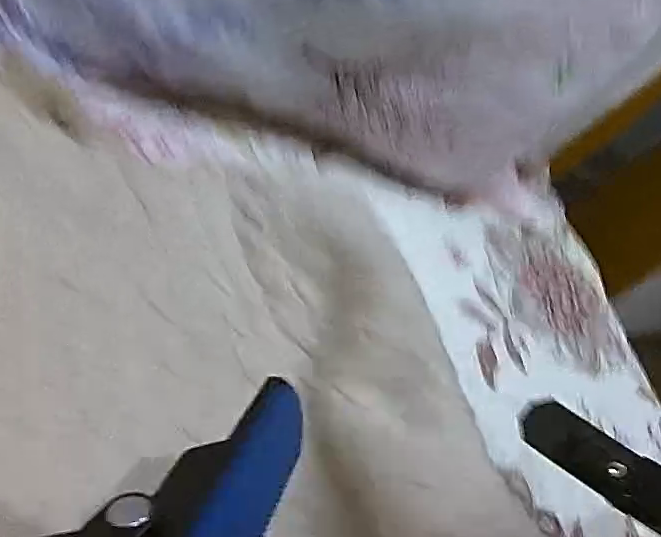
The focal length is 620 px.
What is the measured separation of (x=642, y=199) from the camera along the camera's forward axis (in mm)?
1620

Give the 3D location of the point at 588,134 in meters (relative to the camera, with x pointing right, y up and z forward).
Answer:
(0.339, 0.180, 0.750)

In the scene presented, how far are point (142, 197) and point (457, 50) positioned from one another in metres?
0.194

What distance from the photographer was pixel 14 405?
0.175 meters

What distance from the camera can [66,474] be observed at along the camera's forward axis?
6.86 inches

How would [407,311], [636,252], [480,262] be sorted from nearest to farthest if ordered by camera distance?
[407,311] → [480,262] → [636,252]

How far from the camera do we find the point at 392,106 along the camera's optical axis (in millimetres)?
359

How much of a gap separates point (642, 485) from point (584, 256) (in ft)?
1.487

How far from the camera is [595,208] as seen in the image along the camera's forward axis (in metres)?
1.730

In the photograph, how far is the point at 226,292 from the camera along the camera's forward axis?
26.3cm

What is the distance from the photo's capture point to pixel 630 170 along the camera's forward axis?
1.649 meters

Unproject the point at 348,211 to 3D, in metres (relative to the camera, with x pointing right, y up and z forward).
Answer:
(0.011, 0.034, 0.368)

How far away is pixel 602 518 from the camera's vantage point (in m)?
0.356

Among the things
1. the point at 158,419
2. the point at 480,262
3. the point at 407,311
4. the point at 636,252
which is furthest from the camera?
the point at 636,252

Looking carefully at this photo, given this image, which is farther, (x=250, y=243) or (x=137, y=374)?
(x=250, y=243)

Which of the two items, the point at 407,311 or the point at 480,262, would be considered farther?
the point at 480,262

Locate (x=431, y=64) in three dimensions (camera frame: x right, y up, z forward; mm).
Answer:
(55, 116, 334)

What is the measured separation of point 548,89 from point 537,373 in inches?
7.89

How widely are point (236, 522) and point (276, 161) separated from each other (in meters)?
0.272

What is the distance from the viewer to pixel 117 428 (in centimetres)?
19.6

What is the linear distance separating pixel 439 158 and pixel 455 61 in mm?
91

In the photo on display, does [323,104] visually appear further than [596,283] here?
No

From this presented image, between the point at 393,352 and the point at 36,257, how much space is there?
17.7cm
